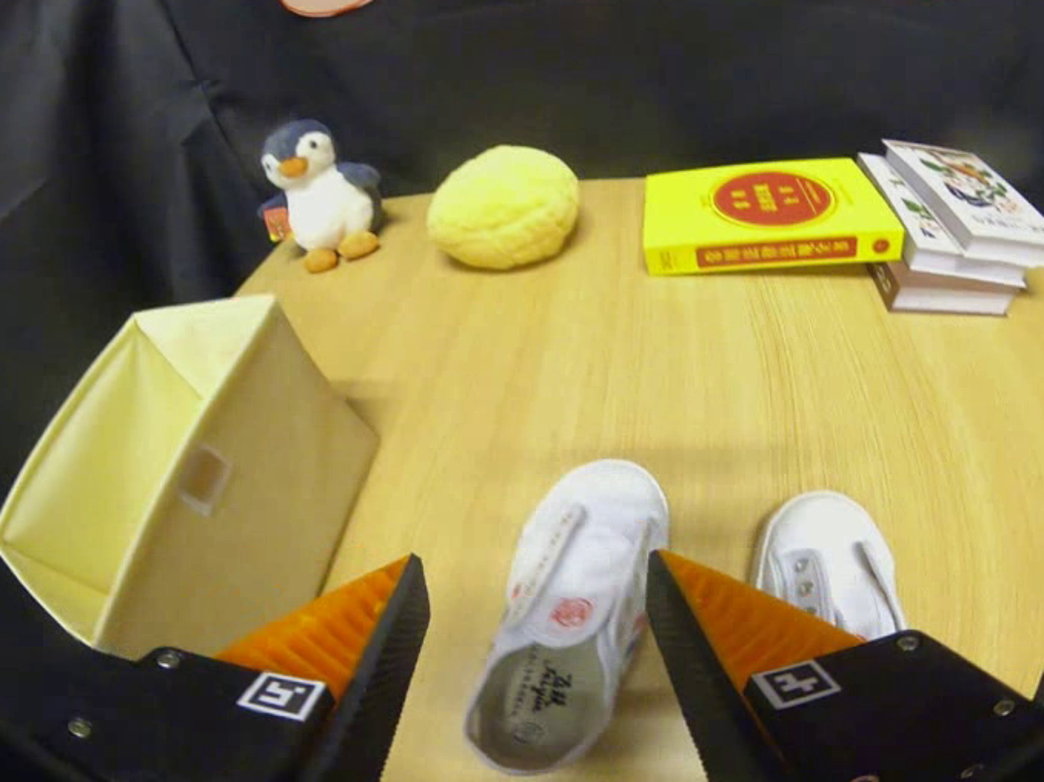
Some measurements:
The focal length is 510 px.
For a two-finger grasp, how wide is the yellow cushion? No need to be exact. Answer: ~16 cm
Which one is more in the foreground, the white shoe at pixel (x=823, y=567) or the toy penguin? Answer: the white shoe
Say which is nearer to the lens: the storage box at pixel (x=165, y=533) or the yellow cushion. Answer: the storage box
